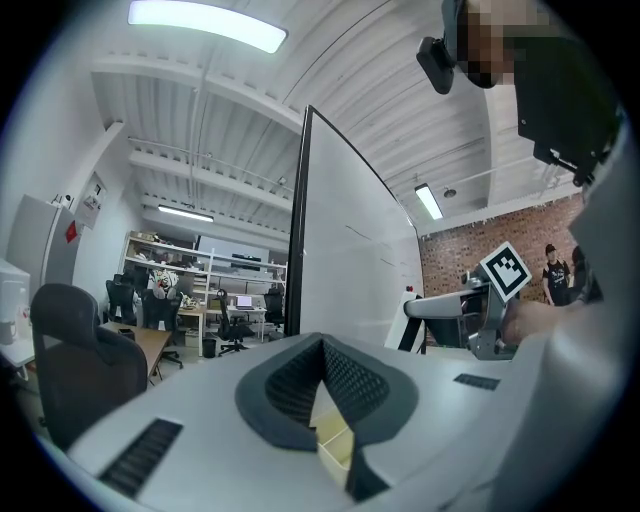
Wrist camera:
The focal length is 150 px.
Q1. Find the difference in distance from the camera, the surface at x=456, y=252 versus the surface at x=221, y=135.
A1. 130.6 cm

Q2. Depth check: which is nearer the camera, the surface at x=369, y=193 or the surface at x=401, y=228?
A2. The surface at x=369, y=193

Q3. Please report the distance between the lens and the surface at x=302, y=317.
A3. 22.6 cm

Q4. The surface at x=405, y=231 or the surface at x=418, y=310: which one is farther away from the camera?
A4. The surface at x=405, y=231

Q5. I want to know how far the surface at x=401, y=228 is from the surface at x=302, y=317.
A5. 78.0 cm

